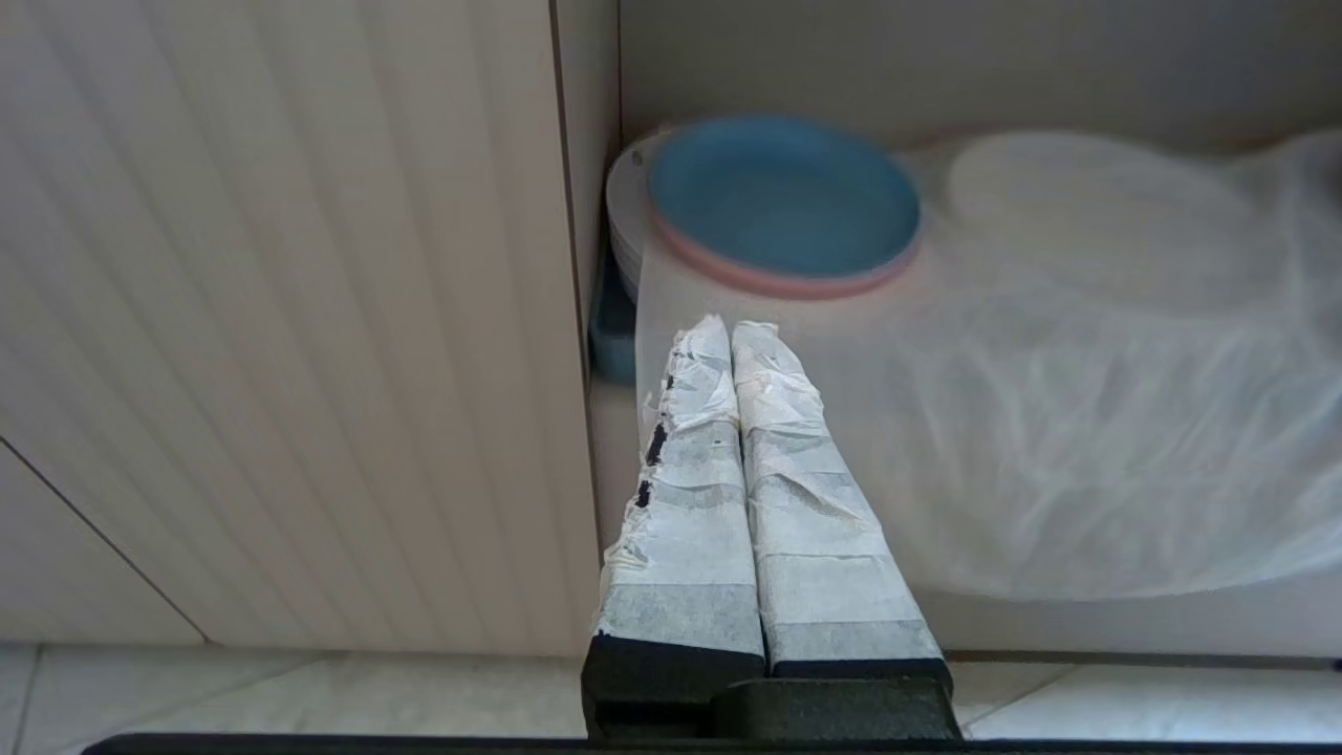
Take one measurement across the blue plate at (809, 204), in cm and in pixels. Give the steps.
True size ≈ 18.9 cm
Edges: (657, 158), (914, 237)
Size in the image = √((914 − 657)² + (237 − 158)²) = 269 px
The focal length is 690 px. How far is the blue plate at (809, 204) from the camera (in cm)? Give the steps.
Distance = focal length × true size / size in the image = 690 × 18.9 / 269 = 48.5 cm
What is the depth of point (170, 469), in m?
0.461
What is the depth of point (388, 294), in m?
0.357
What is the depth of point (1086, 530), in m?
0.510
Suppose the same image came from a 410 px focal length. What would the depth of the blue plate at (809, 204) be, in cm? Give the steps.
Distance = focal length × true size / size in the image = 410 × 18.9 / 269 = 28.8 cm
